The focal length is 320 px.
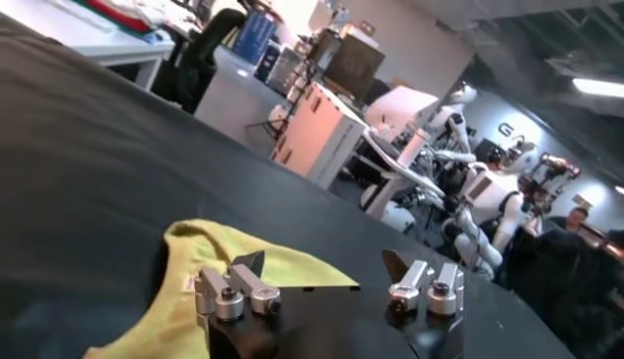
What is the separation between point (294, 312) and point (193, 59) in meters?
1.844

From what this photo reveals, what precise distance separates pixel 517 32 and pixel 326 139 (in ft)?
21.366

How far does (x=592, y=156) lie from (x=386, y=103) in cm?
552.1

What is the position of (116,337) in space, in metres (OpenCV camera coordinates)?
(-0.132, 0.105, 0.213)

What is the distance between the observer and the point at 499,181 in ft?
6.570

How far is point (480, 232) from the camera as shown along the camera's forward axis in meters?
1.782

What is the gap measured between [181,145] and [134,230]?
20.9 cm

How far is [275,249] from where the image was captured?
1.159ft

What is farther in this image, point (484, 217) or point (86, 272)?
point (484, 217)

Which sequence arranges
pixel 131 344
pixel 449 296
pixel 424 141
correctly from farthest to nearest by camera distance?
1. pixel 424 141
2. pixel 131 344
3. pixel 449 296

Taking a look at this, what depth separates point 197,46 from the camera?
1669 millimetres

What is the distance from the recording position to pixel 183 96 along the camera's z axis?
5.911ft

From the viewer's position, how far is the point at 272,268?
33.4 centimetres

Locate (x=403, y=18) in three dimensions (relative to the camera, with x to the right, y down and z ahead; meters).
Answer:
(2.008, -3.604, 7.062)

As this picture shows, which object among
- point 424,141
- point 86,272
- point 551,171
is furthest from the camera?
point 551,171

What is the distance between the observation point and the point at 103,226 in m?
0.279

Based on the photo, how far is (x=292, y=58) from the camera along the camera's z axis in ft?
19.938

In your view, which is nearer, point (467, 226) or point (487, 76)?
point (467, 226)

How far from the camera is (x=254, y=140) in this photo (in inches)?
125.34

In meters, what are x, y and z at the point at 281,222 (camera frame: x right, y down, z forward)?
(-0.044, 0.060, 0.455)

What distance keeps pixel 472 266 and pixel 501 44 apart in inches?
254.67

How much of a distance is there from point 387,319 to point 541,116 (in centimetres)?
827.9

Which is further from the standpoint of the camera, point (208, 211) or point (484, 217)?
point (484, 217)
